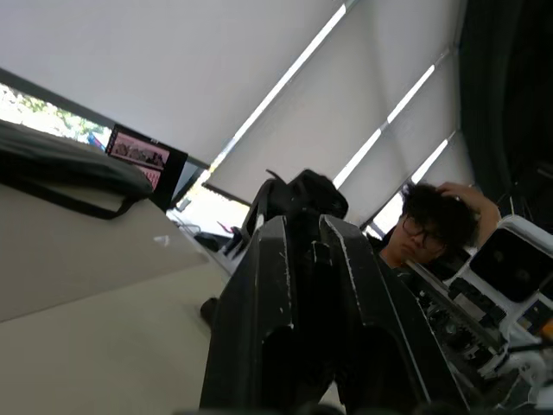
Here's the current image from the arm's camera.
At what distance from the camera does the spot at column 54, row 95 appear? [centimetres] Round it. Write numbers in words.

seventy-seven centimetres

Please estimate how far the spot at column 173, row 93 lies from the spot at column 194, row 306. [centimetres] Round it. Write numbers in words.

seventy-nine centimetres

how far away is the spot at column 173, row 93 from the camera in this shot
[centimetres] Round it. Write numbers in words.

one hundred eight centimetres

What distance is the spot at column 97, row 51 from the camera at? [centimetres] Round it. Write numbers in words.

eighty-two centimetres

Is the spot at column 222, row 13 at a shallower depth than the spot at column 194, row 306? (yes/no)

no

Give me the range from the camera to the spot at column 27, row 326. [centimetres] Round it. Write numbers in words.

thirty centimetres

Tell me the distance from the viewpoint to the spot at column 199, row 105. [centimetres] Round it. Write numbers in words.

one hundred twenty centimetres

